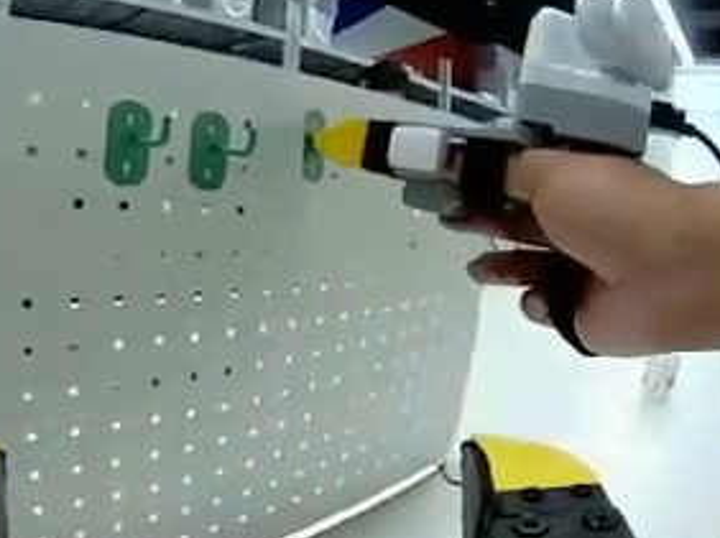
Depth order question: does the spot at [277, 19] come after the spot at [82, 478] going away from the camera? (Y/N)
Y.
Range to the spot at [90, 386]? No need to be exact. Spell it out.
Twenty-six centimetres.
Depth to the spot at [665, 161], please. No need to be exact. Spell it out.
Four hundred ninety-four centimetres.
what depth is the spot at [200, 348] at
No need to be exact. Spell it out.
Thirty-one centimetres.
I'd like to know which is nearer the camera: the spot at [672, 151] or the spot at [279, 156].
The spot at [279, 156].
